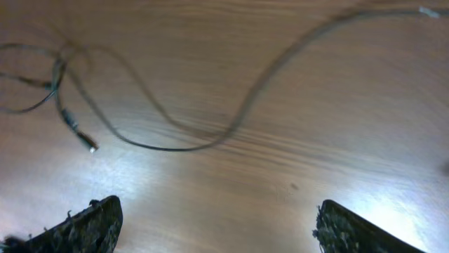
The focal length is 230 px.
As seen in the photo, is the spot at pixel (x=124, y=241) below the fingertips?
Yes
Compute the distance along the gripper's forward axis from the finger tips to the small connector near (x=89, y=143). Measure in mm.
Approximately 255 millimeters
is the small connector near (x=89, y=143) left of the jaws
Yes
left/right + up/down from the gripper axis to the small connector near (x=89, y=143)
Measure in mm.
221 millimeters left / 110 millimeters down
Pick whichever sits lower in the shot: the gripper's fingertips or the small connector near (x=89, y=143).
The gripper's fingertips
